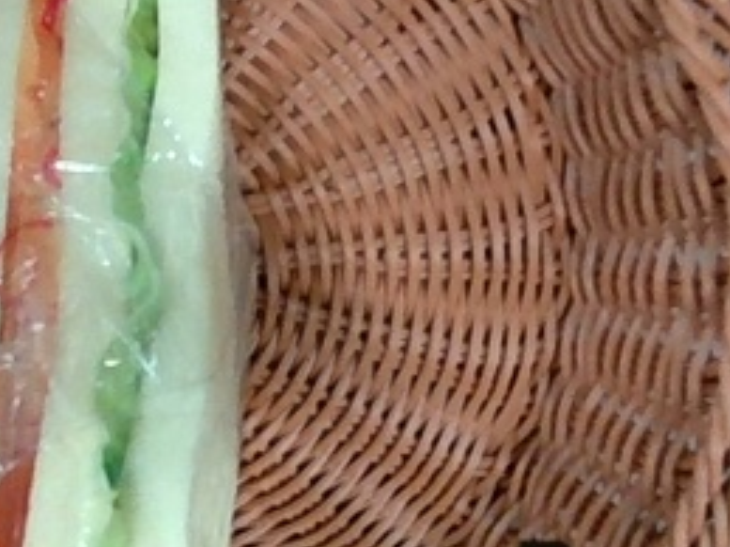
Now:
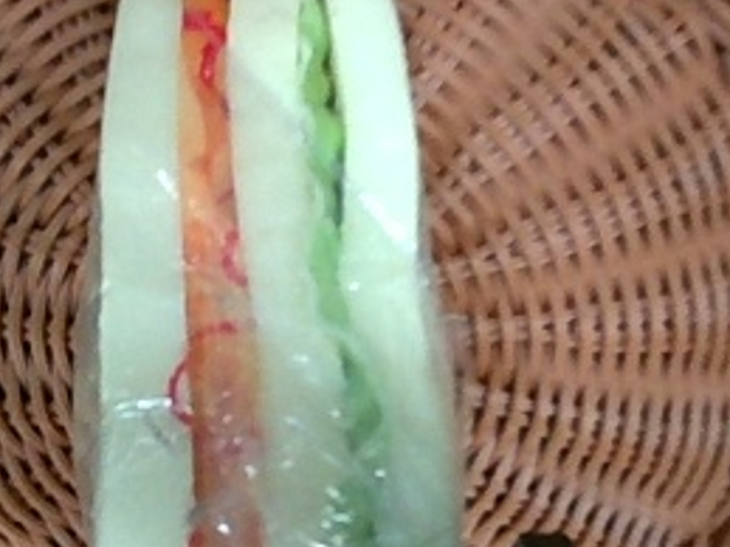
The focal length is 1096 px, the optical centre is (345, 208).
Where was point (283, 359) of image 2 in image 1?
[81, 246]
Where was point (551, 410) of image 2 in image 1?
[363, 326]
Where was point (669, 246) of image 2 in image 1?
[468, 187]
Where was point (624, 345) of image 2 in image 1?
[427, 272]
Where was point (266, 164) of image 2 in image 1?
[86, 93]
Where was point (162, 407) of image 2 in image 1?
out of view
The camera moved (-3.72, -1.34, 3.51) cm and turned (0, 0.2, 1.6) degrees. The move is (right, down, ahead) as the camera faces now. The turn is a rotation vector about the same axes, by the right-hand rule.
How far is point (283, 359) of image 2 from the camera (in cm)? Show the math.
In image 1: (81, 246)
Lens distortion: small
Corrected for the turn = (81, 246) rotated by (0, -0.2, -1.6) degrees = (78, 253)
Disparity in x = 78 - 283 = -205 px
Pixels from centre = 78 - 345 = -267 px
Depth = (focal length * move right - pixels from centre * move ahead) / disparity = (1096 * (-3.72) - (-267) * 3.51) / (-205) = (-4077.12 - (-937.17)) / (-205) = -3139.95 / (-205) = 15.3 cm
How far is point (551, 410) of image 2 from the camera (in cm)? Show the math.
In image 1: (363, 326)
Lens distortion: small
Corrected for the turn = (363, 326) rotated by (0, -0.2, -1.6) degrees = (362, 325)
Disparity in x = 362 - 551 = -189 px
Pixels from centre = 362 - 345 = 17 px
Depth = (focal length * move right - pixels from centre * move ahead) / disparity = (1096 * (-3.72) - 17 * 3.51) / (-189) = (-4077.12 - 59.67) / (-189) = -4136.79 / (-189) = 21.9 cm
